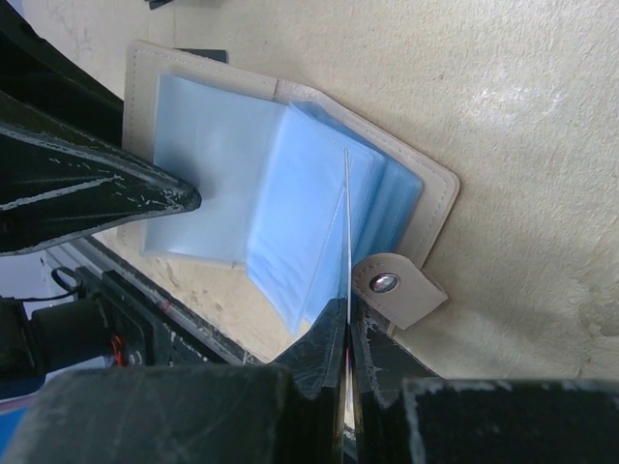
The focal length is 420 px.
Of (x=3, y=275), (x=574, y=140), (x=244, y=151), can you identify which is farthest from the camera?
(x=3, y=275)

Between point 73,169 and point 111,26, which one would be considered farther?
point 111,26

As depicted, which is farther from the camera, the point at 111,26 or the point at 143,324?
the point at 143,324

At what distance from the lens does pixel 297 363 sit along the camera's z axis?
85 millimetres

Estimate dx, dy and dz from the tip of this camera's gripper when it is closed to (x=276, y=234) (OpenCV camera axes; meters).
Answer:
(-0.029, -0.027, 0.048)

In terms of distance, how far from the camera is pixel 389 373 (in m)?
0.077

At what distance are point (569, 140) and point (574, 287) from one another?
0.148 feet

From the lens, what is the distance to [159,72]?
0.174 meters

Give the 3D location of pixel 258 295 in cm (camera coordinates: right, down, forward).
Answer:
(-3.0, 3.8, 25.8)

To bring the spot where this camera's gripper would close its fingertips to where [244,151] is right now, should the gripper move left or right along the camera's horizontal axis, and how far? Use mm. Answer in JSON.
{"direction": "left", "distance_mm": 43}

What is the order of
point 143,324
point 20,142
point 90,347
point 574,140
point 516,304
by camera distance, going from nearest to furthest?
point 574,140
point 516,304
point 20,142
point 143,324
point 90,347

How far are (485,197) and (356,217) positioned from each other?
1.81 inches

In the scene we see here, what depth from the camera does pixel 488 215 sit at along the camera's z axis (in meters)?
0.139

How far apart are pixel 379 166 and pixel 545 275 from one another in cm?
6.6

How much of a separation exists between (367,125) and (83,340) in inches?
15.09

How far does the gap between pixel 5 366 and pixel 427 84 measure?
0.403m

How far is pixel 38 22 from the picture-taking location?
1.676 ft

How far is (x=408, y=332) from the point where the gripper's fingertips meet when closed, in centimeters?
4.1

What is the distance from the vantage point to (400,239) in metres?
0.165

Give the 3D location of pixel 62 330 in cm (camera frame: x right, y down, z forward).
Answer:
(-23.1, 9.3, 41.9)

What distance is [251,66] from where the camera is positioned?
225 millimetres

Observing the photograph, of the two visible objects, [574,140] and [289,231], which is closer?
[574,140]

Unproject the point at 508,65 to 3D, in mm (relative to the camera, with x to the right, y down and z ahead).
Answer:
(63, -53, 126)

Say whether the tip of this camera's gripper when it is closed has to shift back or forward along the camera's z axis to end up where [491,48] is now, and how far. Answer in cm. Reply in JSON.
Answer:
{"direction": "back", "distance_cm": 1.8}

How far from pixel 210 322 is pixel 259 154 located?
0.165 m

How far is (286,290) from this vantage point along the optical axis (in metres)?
0.192

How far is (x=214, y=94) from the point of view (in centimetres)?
18.0
